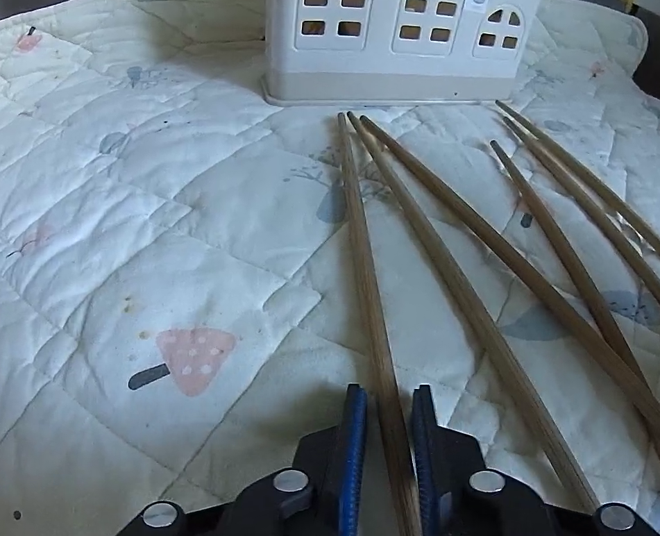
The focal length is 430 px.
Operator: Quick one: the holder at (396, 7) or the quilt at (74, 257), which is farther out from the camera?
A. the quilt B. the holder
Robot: B.
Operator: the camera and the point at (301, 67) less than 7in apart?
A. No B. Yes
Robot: A.
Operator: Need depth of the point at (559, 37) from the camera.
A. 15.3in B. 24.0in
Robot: A.
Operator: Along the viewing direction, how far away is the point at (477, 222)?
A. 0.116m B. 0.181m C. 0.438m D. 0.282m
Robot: B.
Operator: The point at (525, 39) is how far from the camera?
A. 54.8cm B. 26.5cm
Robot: B.
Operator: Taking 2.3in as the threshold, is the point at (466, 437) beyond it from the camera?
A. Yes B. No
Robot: A.
